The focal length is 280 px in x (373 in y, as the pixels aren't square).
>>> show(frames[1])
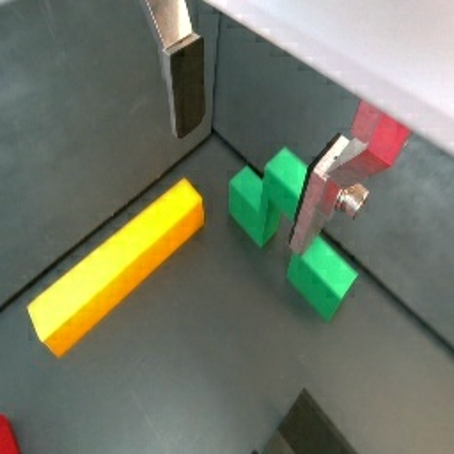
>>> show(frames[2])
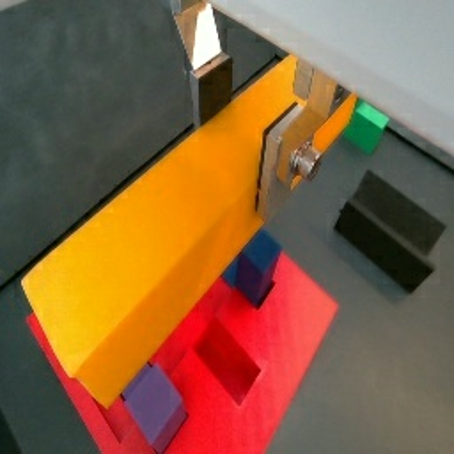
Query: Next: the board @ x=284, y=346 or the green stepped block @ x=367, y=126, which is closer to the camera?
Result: The board
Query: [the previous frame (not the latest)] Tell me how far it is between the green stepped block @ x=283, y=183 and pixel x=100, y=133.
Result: 9.3 inches
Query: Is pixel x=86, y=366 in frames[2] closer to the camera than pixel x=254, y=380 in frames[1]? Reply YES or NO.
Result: YES
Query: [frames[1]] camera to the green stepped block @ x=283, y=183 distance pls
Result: 10.4 inches
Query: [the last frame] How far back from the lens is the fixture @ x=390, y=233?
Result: 14.0 inches
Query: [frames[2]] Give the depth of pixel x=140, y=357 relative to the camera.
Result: 5.0 inches
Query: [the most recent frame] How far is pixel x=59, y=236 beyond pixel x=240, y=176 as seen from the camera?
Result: 9.5 inches
